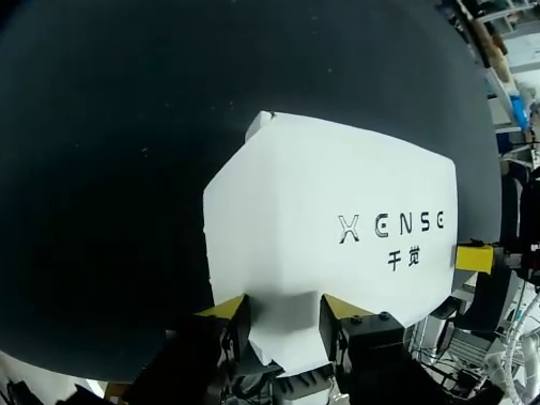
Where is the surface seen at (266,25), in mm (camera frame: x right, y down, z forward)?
(-6, -154, 150)

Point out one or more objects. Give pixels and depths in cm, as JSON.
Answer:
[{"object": "white box", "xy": [327, 211], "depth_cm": 11.4}]

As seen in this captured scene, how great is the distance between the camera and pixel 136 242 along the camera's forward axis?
0.118 m

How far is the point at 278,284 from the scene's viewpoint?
0.107 m

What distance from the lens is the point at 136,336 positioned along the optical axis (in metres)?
0.113

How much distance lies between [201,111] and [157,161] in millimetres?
42

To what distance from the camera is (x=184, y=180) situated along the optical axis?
130mm

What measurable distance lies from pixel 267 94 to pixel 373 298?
0.161 metres

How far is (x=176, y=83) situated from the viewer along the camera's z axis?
12.7 centimetres

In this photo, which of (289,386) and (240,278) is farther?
(289,386)

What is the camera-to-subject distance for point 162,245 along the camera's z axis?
124 mm

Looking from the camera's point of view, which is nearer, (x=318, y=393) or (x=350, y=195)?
(x=350, y=195)

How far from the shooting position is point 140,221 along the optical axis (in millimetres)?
120

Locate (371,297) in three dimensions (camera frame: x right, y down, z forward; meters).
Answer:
(0.068, 0.063, 0.130)

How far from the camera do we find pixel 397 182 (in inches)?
5.41

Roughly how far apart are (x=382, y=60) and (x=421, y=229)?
0.621 ft

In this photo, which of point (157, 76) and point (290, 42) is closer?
point (157, 76)
